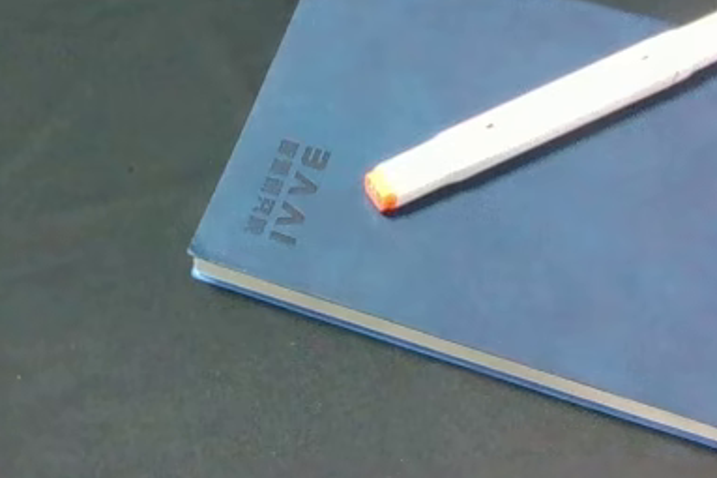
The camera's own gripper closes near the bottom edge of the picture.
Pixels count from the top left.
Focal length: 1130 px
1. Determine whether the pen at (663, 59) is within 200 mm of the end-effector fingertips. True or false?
false
